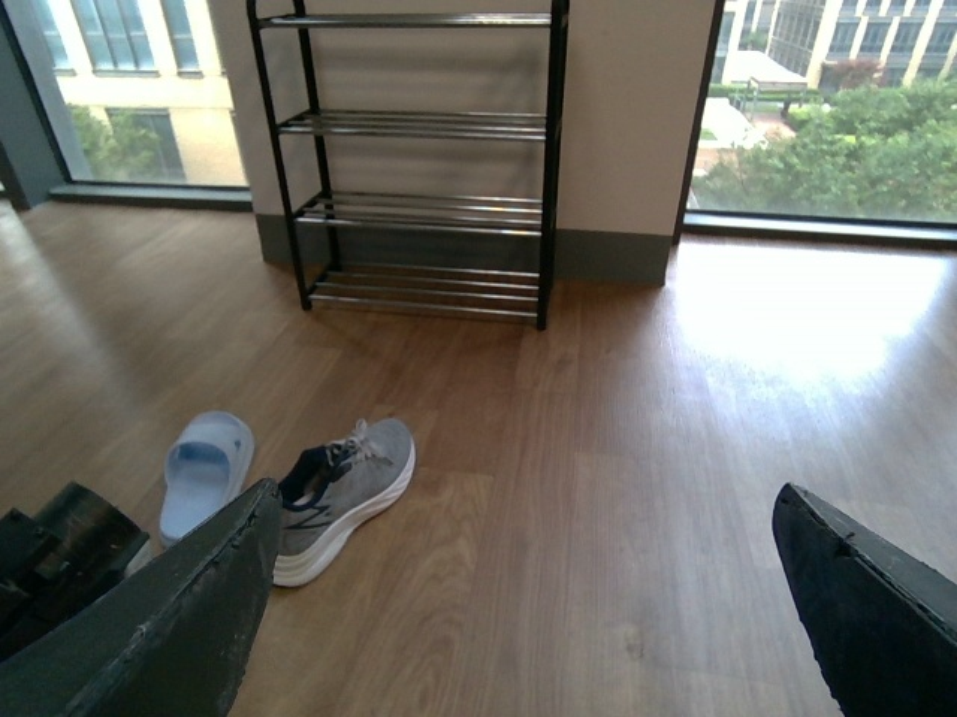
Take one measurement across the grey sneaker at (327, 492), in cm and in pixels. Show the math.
True size ~ 10.9 cm
Edges: (297, 461), (359, 525)
Size in the image = sqrt((359 - 297)**2 + (525 - 461)**2) = 89 px
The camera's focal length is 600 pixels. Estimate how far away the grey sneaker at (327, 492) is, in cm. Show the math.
Depth = focal length * true size / size in the image = 600 * 10.9 / 89 = 73.5 cm
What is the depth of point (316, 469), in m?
0.705
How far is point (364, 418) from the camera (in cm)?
92.1
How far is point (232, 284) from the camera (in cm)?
134.6
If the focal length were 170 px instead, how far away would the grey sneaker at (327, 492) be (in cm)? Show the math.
Depth = focal length * true size / size in the image = 170 * 10.9 / 89 = 20.8 cm
